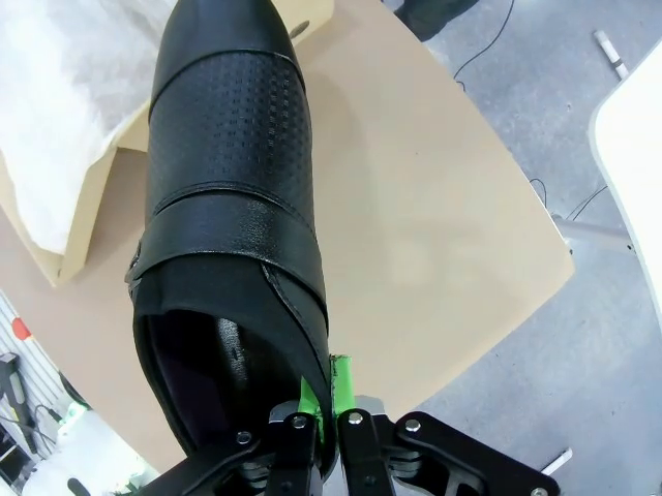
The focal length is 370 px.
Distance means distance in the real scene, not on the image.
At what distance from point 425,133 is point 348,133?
7.6 cm

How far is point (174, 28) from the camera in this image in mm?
141

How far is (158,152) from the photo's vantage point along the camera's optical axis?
0.424ft

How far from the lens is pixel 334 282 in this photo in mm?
375

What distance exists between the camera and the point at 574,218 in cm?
124.6

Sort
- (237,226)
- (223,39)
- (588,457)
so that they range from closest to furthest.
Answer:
(237,226)
(223,39)
(588,457)

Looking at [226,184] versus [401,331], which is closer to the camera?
[226,184]

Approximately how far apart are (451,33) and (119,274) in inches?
51.50

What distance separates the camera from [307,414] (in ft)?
0.345

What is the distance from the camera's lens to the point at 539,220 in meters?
0.363

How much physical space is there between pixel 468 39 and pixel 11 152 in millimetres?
1374

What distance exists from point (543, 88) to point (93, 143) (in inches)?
57.77

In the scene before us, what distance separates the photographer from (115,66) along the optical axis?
0.223 meters

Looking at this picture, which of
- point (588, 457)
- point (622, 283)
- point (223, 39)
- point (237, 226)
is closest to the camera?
point (237, 226)

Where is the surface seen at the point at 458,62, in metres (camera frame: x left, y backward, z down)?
(-0.457, -1.159, -0.695)

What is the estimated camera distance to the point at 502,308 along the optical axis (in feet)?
1.247

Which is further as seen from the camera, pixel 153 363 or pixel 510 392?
pixel 510 392

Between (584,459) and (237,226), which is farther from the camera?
(584,459)

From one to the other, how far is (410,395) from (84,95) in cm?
43.0

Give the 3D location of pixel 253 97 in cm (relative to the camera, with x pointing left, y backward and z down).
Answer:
(2.8, -12.8, -5.9)

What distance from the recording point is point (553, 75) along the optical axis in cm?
115.2

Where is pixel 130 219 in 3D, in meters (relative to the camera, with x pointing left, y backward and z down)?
(0.214, -0.366, -0.042)

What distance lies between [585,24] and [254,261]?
5.834 ft
